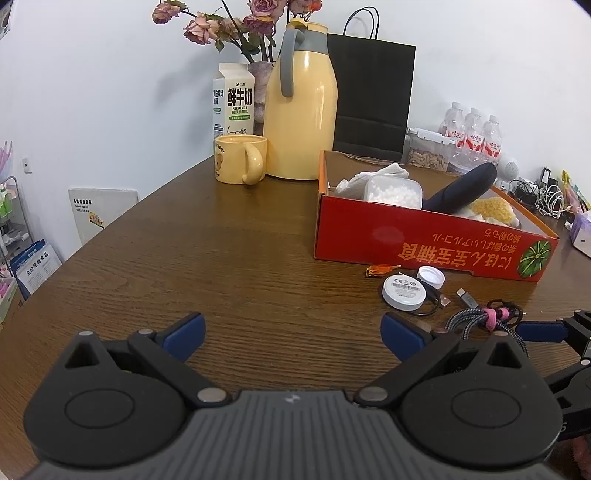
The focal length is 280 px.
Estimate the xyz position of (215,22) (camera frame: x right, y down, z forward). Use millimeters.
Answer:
(-160, -455, 404)

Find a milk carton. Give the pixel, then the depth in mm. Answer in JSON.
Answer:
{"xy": [233, 100], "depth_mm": 514}

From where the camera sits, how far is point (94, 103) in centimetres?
69.3

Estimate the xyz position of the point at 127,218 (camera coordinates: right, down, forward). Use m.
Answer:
(-0.235, -0.040, 0.340)

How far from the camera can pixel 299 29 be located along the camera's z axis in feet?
1.156

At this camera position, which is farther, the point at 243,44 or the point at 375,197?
the point at 243,44

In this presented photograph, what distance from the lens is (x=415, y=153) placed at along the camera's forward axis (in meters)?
0.568

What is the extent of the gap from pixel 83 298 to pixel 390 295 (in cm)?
28.2

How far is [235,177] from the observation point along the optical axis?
0.464 metres

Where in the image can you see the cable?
[480,318]

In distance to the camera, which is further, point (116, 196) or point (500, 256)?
point (116, 196)

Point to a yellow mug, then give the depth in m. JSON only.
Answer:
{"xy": [240, 159], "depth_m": 0.444}

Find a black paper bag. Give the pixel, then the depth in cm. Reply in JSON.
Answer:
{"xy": [371, 92], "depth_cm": 53.1}

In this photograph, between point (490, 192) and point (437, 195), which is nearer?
point (437, 195)

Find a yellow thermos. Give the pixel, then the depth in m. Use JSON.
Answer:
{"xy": [301, 107], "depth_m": 0.441}

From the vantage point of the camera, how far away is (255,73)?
0.521 m

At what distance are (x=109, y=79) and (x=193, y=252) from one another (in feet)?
2.819

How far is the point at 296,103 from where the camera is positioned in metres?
0.435

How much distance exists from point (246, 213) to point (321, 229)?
14.3 centimetres

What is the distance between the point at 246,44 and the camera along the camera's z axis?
49.3cm

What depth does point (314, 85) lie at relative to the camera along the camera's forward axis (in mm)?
425

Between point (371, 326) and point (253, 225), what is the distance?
0.197 meters
